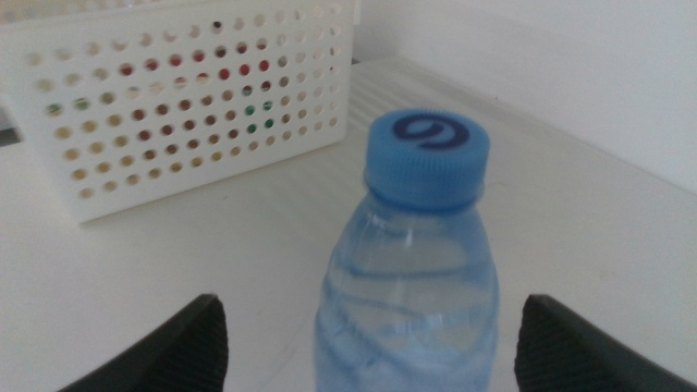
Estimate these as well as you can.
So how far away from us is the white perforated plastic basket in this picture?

32.2 centimeters

